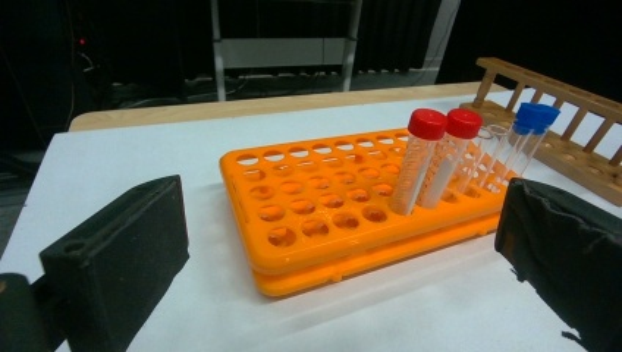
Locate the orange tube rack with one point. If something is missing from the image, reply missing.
(329, 213)
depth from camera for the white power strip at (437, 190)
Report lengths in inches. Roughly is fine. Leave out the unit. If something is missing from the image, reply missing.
missing
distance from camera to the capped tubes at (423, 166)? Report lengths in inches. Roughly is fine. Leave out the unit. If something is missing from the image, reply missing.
8
